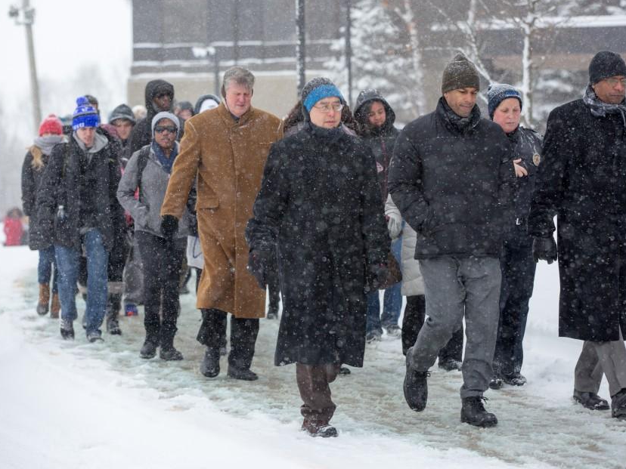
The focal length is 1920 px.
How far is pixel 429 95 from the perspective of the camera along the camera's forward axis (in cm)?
6152

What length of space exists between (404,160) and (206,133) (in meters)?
3.08

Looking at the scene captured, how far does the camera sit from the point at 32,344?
18179 millimetres

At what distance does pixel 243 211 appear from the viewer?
14486mm

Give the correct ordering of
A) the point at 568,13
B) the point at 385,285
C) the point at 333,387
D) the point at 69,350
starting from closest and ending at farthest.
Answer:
the point at 385,285 → the point at 333,387 → the point at 69,350 → the point at 568,13

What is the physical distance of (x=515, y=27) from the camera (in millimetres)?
41237

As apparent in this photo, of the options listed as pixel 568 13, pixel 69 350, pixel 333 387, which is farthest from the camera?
pixel 568 13

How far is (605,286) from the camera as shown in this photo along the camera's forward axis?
1200 cm

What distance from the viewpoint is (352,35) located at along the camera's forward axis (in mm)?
77682

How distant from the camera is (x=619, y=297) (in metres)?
12.0

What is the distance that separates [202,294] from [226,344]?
9.40 feet

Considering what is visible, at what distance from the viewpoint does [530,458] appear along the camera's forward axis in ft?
32.9

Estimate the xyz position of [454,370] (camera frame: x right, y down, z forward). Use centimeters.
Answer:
(114, 110, 1556)

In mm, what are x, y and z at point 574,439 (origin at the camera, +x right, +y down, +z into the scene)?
(1485, 1169, 10895)

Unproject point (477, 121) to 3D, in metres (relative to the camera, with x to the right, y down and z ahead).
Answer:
(1.02, -0.70, 11.84)

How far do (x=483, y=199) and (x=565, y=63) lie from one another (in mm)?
41256

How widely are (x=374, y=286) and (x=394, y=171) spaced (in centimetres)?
94

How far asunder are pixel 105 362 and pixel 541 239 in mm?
5216

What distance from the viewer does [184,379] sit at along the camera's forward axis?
14.8m

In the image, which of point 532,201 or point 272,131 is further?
point 272,131

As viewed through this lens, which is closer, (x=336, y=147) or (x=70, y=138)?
(x=336, y=147)

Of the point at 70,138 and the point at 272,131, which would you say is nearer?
the point at 272,131

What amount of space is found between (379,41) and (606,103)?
62105 mm
